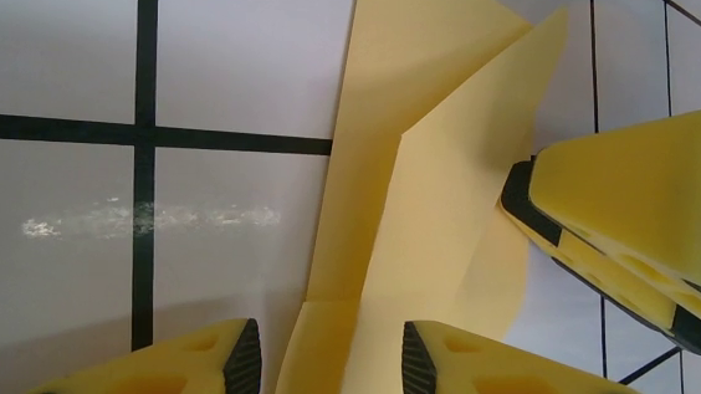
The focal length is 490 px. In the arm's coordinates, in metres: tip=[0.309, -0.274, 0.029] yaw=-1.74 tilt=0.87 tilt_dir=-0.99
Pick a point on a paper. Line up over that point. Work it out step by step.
Paper: at (408, 206)
Going straight down, the gripper lands at: (271, 323)
Error right in the picture ≈ 0.037 m
Error up in the picture ≈ 0.026 m
Picture right, in the arm's axes = (cos(yaw), sin(yaw)) = (cos(-1.74), sin(-1.74)) = (-0.168, -0.986)
Picture up, in the arm's axes = (-sin(yaw), cos(yaw)) = (0.986, -0.168)
Move = error right * picture right + error up * picture up = 0.037 * (-0.168, -0.986) + 0.026 * (0.986, -0.168) = (0.019, -0.041) m
Goal = tip + move = (0.309, -0.274) + (0.019, -0.041) = (0.328, -0.315) m
Distance to move = sqrt(0.019^2 + (-0.041)^2) = 0.045 m
Lined up already (within 0.02 m)? 0.045 >= 0.02, so no
